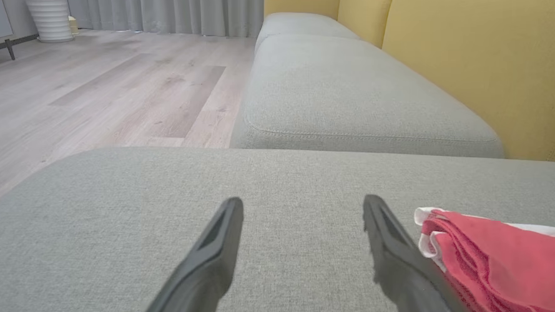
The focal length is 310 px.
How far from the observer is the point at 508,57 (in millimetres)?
653

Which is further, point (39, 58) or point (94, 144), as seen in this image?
point (39, 58)

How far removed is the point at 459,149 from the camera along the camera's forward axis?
0.569 metres

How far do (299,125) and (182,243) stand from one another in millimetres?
369

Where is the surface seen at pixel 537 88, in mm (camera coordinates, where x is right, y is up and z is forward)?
(519, 136, 570)

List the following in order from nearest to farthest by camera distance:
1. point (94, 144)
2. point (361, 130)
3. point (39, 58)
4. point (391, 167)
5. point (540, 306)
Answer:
point (540, 306), point (391, 167), point (361, 130), point (94, 144), point (39, 58)

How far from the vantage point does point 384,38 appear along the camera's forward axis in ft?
4.823

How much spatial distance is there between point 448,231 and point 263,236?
14.4 cm

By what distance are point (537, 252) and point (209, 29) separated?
3.782 m

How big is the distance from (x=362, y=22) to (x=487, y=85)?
1.259 meters

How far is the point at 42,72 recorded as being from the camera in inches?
79.53

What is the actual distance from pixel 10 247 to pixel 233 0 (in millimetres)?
3622

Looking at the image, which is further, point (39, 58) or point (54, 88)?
point (39, 58)

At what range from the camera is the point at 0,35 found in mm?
2103

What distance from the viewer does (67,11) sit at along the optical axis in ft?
9.440

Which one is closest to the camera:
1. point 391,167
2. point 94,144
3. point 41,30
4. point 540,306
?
point 540,306

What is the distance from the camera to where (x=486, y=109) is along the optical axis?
709mm

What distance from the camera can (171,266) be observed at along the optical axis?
0.231m

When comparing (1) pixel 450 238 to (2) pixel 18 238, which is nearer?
(1) pixel 450 238

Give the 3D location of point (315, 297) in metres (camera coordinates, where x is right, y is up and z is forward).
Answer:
(0.027, -0.099, 0.205)

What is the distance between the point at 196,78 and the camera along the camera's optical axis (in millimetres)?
2015

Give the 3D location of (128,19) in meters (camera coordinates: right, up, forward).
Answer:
(-1.614, 1.480, 3.514)

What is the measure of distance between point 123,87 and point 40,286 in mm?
1818
